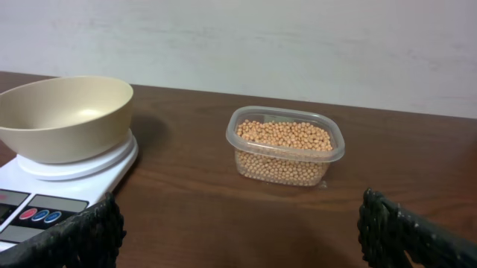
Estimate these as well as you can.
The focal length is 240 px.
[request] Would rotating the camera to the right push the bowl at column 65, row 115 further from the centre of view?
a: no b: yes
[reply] b
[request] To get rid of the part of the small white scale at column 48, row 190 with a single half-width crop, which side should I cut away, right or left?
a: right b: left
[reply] b
